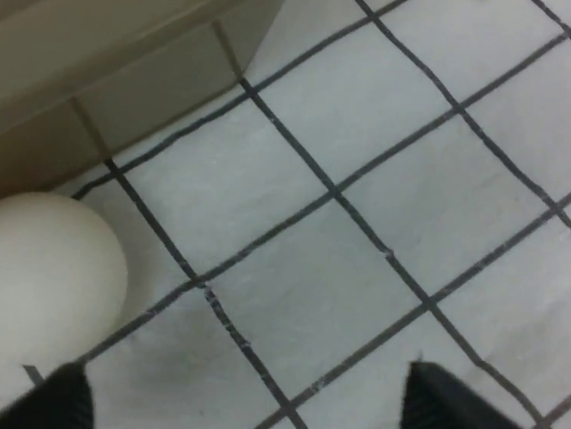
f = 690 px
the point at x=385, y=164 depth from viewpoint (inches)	8.0
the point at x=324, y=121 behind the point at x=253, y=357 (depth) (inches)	1.3
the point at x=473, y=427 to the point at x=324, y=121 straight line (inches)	5.1
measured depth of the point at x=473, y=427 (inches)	3.6
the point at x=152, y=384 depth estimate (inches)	6.7
